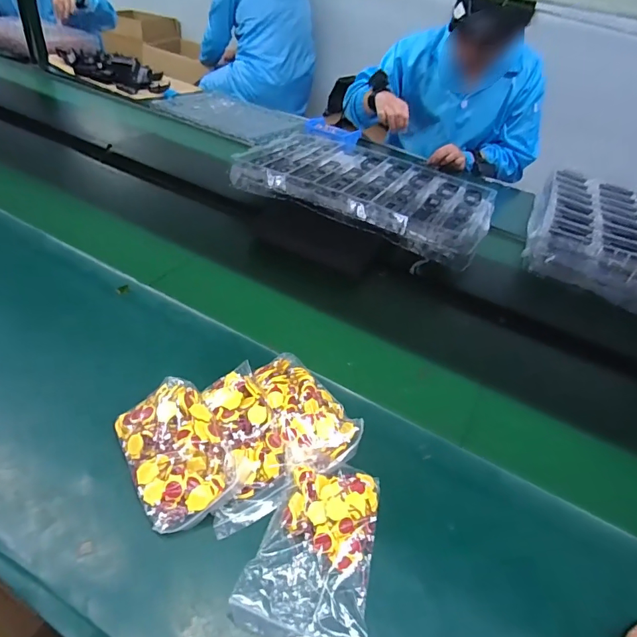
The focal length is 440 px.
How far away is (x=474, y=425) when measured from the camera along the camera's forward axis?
55.8 centimetres

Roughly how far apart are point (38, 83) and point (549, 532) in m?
1.824

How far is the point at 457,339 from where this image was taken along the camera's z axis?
75.0 cm

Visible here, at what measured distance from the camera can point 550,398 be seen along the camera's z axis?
68.2cm

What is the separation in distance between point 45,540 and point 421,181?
0.928m

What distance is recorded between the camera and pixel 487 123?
4.310 ft

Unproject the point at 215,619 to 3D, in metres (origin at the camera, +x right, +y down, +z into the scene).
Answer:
(-0.086, 0.252, 0.358)

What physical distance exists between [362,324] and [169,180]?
0.541 metres

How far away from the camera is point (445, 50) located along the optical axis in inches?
50.73

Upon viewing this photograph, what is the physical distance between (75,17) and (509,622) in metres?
2.175

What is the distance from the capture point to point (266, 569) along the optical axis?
1.215ft

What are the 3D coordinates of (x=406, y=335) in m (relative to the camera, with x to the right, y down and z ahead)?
(0.148, 0.030, 0.765)

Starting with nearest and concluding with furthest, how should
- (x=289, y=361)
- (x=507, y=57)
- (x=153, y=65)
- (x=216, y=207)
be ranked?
(x=289, y=361) → (x=216, y=207) → (x=507, y=57) → (x=153, y=65)

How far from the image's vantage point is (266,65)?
7.064 ft

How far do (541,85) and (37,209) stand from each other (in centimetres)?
128.8

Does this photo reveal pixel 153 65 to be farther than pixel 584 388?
Yes

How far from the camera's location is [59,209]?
758 millimetres

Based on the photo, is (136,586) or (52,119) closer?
(136,586)

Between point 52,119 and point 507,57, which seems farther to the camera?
point 52,119

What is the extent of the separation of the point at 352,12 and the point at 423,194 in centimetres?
189.1

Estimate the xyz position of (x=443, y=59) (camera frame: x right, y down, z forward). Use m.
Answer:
(0.346, -0.725, 1.300)

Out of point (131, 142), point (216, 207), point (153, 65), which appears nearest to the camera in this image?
point (216, 207)

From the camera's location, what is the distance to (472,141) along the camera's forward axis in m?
1.362
